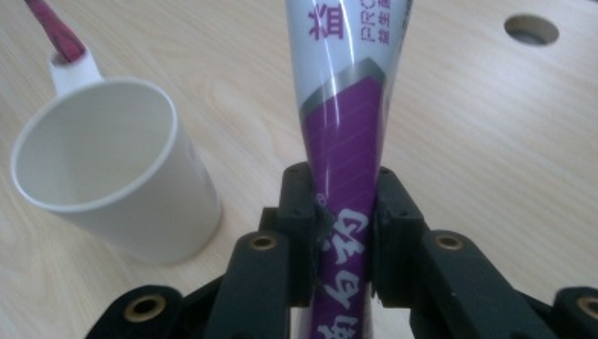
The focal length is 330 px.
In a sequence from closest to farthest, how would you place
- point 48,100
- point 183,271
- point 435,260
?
point 435,260 → point 183,271 → point 48,100

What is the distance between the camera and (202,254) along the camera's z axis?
8.92 inches

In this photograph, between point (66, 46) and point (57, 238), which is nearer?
point (66, 46)

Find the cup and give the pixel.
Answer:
(112, 173)

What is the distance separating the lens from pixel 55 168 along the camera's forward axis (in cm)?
17.2

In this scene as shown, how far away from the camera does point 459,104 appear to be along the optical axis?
0.280 meters

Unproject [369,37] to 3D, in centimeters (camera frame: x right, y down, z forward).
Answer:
(1.6, -3.0, 7.5)

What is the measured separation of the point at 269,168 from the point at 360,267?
0.183 metres

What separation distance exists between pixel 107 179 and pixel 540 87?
0.350 metres

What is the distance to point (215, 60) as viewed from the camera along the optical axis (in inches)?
12.88

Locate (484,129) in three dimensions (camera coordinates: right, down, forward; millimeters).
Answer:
(151, -33, 266)

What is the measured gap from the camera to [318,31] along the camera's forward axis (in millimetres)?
75

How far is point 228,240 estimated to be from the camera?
23.0 centimetres

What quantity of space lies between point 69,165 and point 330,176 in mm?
167

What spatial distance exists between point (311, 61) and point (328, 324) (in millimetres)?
64

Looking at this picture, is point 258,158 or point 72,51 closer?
point 72,51

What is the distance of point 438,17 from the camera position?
13.44 inches

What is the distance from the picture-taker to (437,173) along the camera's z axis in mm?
247

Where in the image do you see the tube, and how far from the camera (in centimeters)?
(340, 136), 7.7 centimeters
